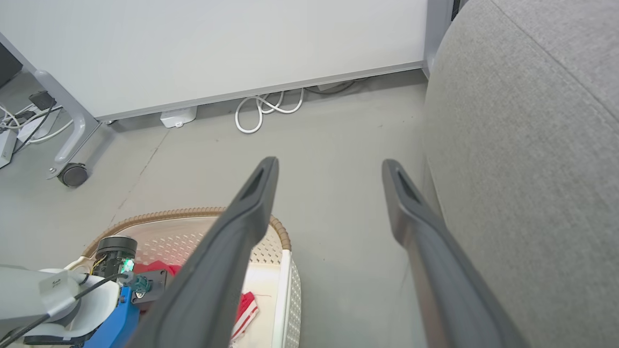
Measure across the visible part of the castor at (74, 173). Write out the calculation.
Real size ~ 6.7 cm
Endpoints: (65, 185), (83, 163)
Apparent size = sqrt((83 - 65)**2 + (185 - 163)**2) = 28 px
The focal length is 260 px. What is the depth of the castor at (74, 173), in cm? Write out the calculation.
Depth = focal length * real size / apparent size = 260 * 6.7 / 28 = 62.2 cm
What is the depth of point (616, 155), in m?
0.115
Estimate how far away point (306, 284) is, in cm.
41.8
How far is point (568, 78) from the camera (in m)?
0.149
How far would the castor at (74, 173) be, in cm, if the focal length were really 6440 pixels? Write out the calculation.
Depth = focal length * real size / apparent size = 6440 * 6.7 / 28 = 1541.0 cm
